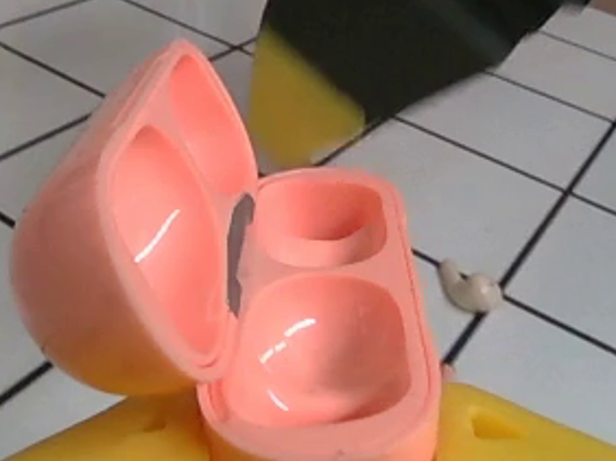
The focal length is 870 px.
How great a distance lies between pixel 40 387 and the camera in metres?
0.272

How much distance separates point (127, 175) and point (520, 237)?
327 mm

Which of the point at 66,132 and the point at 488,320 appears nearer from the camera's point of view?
the point at 488,320

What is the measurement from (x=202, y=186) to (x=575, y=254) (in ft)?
1.039

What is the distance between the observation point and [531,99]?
50.4 cm

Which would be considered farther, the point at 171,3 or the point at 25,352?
the point at 171,3

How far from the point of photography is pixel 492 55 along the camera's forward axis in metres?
0.188

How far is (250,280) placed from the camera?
3.58 inches

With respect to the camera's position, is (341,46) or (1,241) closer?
(341,46)

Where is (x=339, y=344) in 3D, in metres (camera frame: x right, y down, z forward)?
(0.003, 0.011, 0.086)

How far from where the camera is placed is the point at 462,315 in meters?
0.336

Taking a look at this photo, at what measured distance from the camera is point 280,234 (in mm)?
104

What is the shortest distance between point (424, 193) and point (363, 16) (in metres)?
0.215

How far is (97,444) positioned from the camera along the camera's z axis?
77 mm

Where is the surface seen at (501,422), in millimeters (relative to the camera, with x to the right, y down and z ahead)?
(18, 17, 83)

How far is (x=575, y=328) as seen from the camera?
1.118 feet

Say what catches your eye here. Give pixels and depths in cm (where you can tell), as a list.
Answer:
- lid (140, 245)
- case (313, 387): 8.2 cm

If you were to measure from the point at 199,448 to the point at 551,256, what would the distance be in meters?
0.322
